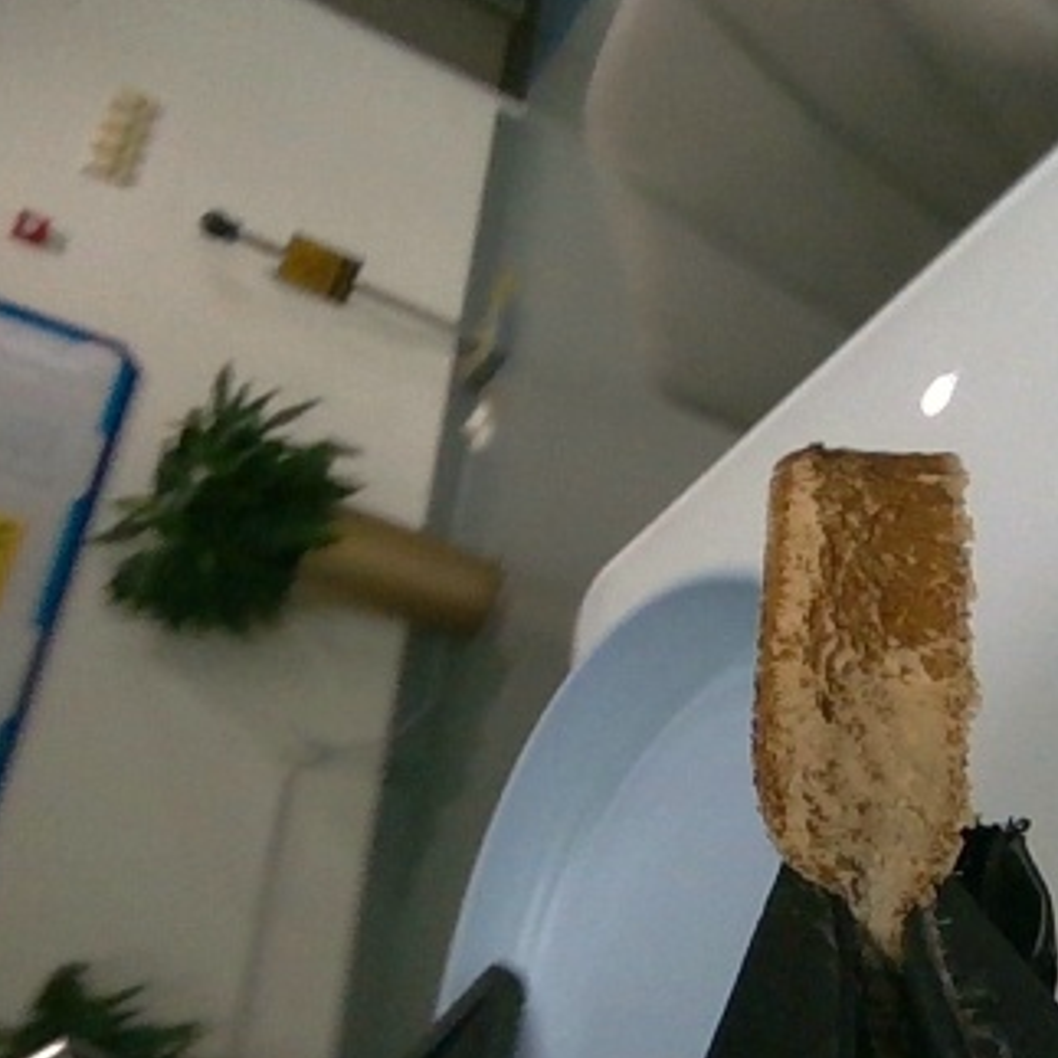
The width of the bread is 16 mm.
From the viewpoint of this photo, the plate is 324 mm away.
